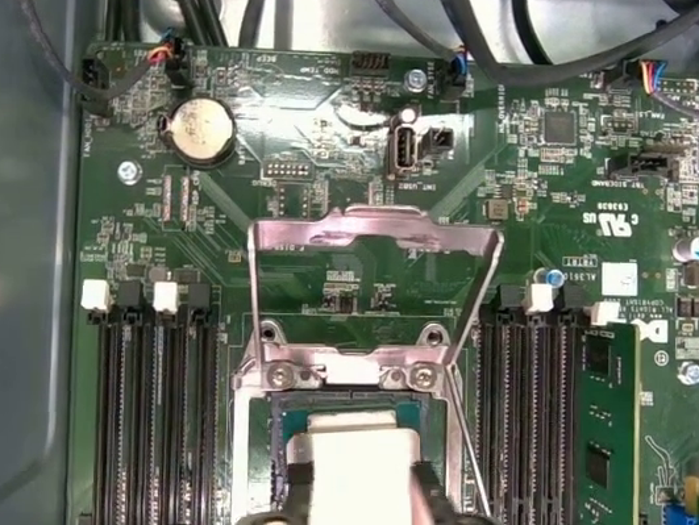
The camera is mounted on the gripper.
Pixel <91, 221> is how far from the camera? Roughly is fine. 0.17 m
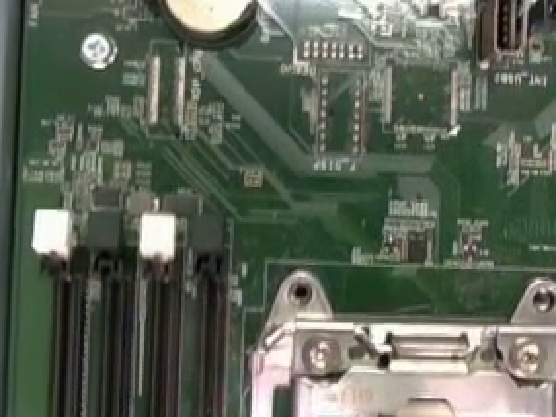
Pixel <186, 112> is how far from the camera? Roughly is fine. 0.18 m
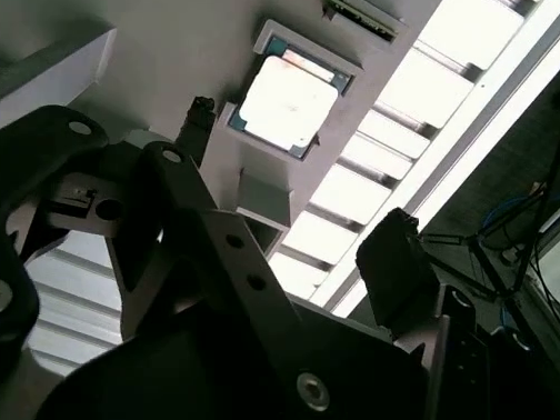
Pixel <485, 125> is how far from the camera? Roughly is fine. 0.27 m
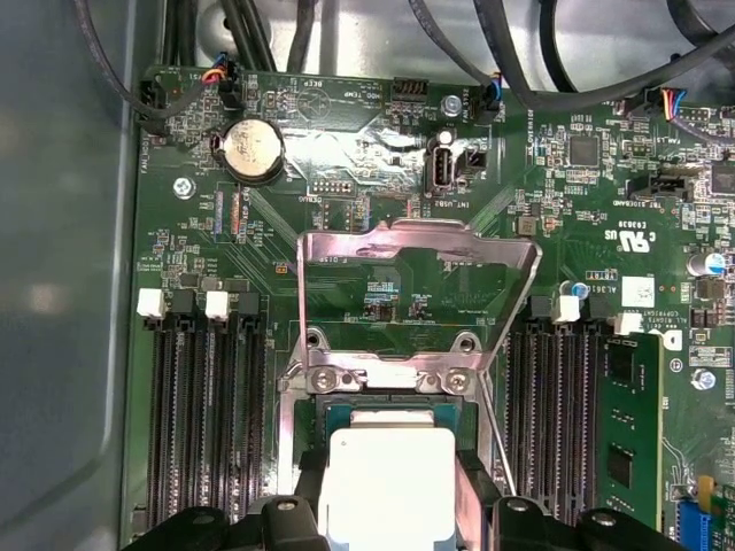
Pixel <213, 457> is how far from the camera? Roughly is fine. 0.15 m
